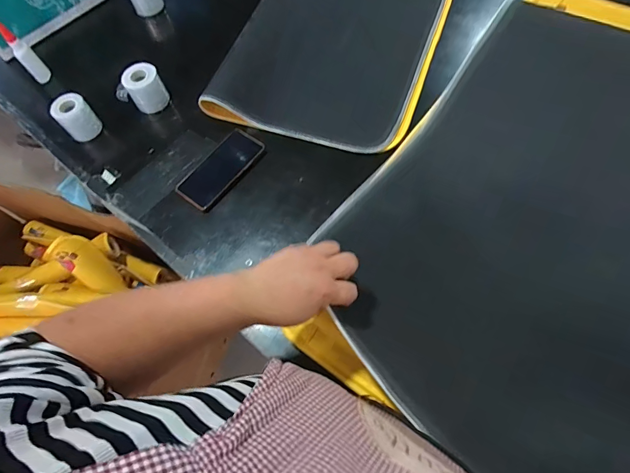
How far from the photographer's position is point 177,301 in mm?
364

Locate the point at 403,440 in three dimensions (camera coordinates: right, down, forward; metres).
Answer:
(0.074, 0.170, 0.316)

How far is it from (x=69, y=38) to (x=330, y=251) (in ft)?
2.894

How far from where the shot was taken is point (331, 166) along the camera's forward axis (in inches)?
26.69

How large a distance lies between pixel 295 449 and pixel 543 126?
0.504 m

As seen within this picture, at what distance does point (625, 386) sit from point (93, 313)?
571 millimetres

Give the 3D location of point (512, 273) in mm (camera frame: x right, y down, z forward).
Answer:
(270, 51, 527)

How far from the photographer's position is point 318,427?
0.865 feet

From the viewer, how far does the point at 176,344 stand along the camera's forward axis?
0.367 meters

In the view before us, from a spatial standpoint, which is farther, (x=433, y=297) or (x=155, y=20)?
(x=155, y=20)

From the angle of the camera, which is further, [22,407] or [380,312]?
[380,312]

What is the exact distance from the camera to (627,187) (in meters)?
0.475

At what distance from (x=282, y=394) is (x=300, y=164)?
19.01 inches

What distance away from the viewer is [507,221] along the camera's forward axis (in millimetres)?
537

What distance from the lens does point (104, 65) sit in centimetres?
93.2

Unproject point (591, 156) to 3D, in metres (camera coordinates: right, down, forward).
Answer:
(0.353, -0.101, 0.498)

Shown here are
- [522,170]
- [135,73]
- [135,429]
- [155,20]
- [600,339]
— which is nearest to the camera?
[135,429]

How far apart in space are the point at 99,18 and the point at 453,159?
917mm

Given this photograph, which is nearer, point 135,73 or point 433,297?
point 433,297

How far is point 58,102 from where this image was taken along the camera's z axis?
28.30 inches

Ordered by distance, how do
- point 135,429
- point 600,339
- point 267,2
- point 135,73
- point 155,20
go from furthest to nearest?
point 155,20
point 267,2
point 135,73
point 600,339
point 135,429

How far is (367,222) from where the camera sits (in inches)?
21.35

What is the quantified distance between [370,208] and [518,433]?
13.21 inches
